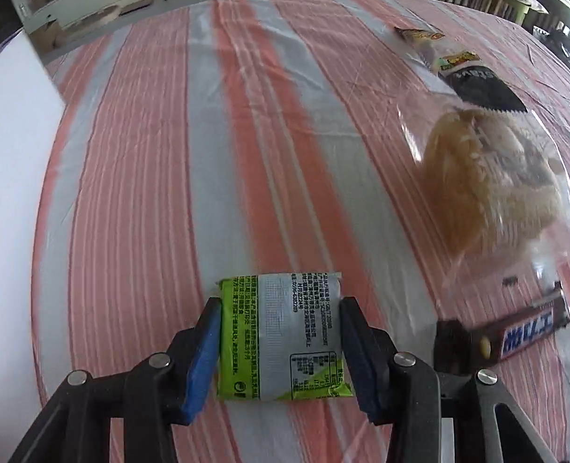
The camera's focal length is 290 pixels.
1. how far is point (x=365, y=66) from point (x=342, y=219) in real life
That's roughly 15.1 centimetres.
2. Straight-line distance, point (x=246, y=107) to point (x=114, y=349)?
roughly 16.8 centimetres
3. Tell me the distance from the viewpoint to point (x=342, y=219).
Maybe 14.6 centimetres.
4. How far away does point (x=356, y=73) sit from the point where this was shot?
20.3 centimetres or so.
5. I need to know: is point (x=185, y=156) over 20 centimetres from the camera? Write 1 for yes and 0 for no.
0
